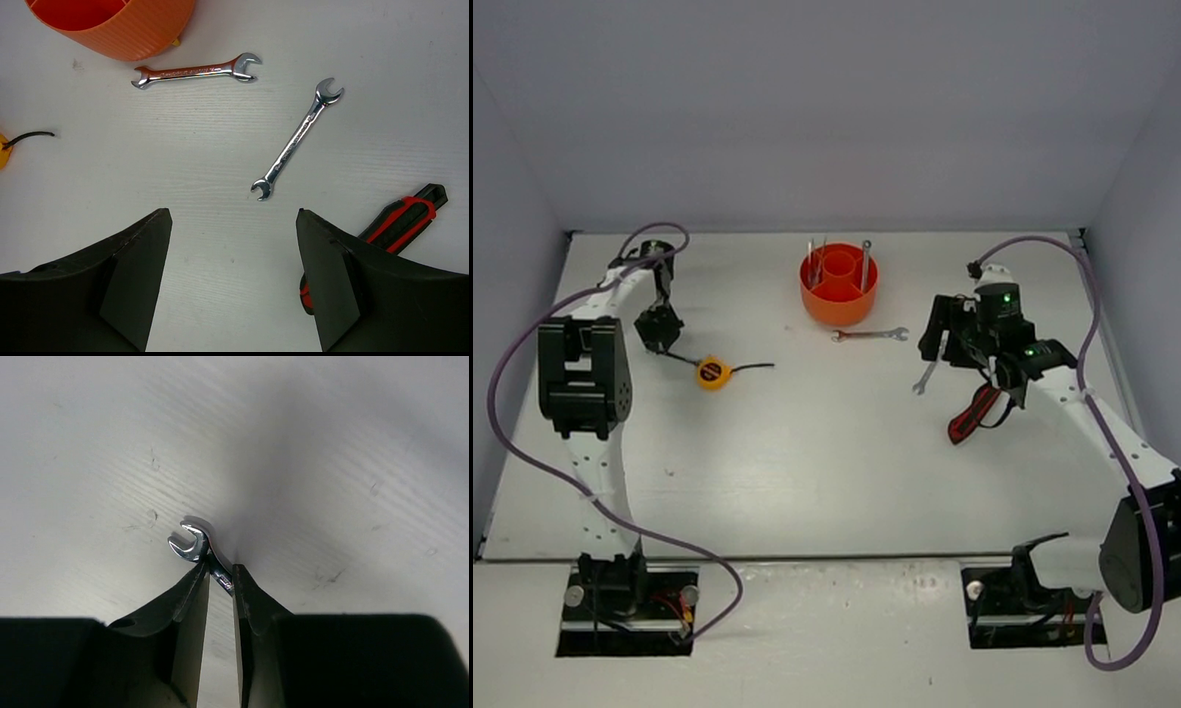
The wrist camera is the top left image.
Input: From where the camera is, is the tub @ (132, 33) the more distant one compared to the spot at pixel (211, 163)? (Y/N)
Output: N.
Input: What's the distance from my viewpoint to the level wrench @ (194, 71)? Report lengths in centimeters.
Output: Roughly 31.0 centimeters.
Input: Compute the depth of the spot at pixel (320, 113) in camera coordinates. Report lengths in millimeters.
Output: Roughly 274 millimeters.
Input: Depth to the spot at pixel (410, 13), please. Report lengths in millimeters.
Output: Roughly 252 millimeters.
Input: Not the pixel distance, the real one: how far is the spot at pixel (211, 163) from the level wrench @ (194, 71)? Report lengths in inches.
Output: Roughly 4.0 inches.
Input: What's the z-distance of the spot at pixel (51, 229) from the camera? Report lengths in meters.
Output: Roughly 0.370 meters.
